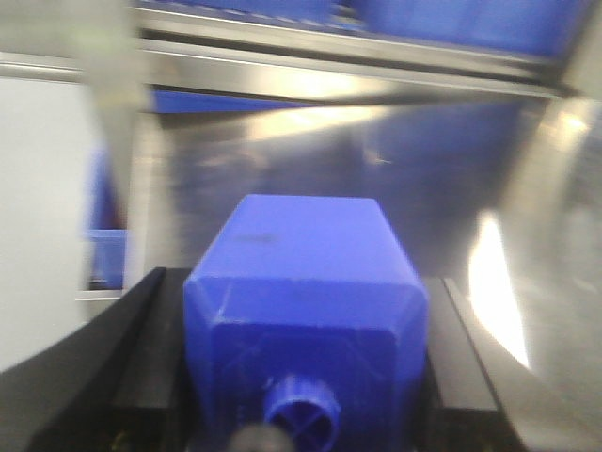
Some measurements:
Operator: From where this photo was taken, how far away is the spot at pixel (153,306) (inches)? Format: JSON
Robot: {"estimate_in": 4}
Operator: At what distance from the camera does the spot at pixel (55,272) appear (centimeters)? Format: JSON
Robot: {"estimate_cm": 115}
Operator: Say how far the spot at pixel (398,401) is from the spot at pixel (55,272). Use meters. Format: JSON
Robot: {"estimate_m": 1.23}
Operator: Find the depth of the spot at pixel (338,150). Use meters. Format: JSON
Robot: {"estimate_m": 0.53}
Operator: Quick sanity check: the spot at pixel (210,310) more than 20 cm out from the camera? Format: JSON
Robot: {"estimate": false}
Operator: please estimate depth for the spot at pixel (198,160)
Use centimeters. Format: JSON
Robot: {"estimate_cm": 50}
